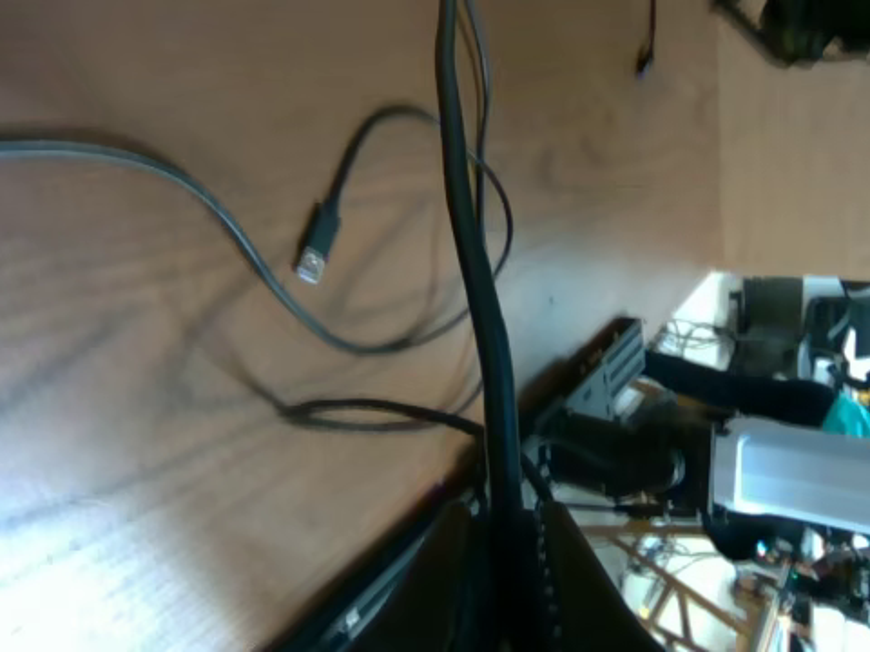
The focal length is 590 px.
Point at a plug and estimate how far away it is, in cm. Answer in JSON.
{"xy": [316, 243], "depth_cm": 31.6}
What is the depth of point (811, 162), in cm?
80.1
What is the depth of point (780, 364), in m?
3.40
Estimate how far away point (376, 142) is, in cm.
34.8
